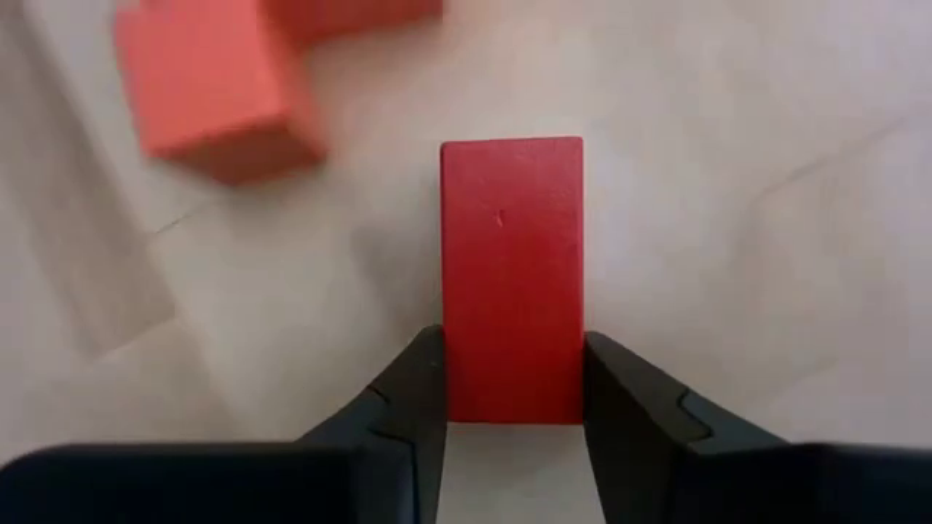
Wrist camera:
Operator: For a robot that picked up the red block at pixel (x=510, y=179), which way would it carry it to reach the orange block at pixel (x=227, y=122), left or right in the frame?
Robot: left
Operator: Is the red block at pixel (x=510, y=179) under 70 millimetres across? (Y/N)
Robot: Y
